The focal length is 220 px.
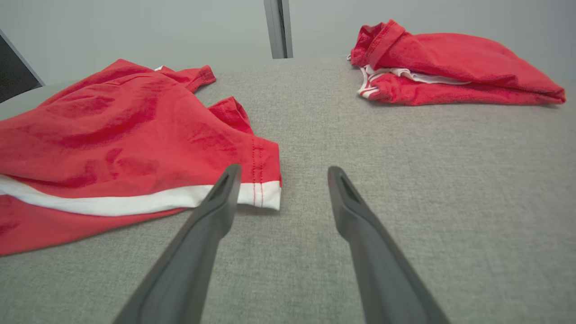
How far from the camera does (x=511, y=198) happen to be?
5.67 inches

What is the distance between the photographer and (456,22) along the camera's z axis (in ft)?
1.82

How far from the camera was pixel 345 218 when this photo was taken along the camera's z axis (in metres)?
0.08

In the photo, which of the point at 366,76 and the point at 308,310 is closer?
the point at 308,310

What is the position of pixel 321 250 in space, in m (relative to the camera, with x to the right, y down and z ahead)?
(0.021, 0.056, 0.133)

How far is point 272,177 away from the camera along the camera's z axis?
5.82 inches

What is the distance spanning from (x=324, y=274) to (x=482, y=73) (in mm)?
253

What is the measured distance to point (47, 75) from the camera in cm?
84.0

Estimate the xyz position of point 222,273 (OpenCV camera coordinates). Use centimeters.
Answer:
(-3.7, 6.8, 13.0)

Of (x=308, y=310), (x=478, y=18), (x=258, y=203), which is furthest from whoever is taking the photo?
(x=478, y=18)

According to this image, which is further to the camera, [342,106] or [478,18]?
[478,18]

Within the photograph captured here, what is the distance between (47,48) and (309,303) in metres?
1.18

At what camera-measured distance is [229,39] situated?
25.88 inches

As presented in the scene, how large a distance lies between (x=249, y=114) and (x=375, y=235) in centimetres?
19.7

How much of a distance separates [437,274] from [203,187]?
15.1 cm

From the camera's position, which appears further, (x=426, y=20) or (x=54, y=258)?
(x=426, y=20)

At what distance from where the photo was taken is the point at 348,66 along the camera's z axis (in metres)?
0.32

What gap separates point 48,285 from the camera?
0.442 feet

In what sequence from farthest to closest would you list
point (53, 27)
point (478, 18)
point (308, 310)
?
point (53, 27) > point (478, 18) > point (308, 310)

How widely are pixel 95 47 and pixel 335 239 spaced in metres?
1.00

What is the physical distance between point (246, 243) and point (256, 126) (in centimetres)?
12.0

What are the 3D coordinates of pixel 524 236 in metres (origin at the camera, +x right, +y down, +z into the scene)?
(0.143, 0.047, 0.126)

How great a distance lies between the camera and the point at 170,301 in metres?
0.05
